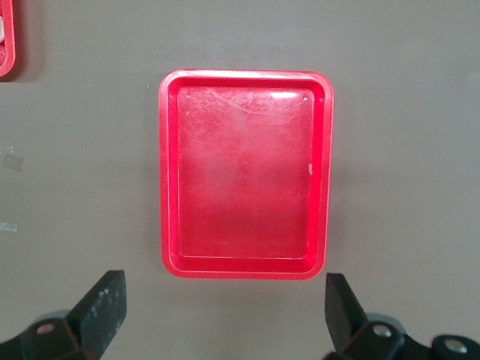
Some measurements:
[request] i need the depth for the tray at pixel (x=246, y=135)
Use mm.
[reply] 552
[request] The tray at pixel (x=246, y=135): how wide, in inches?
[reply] 10.4
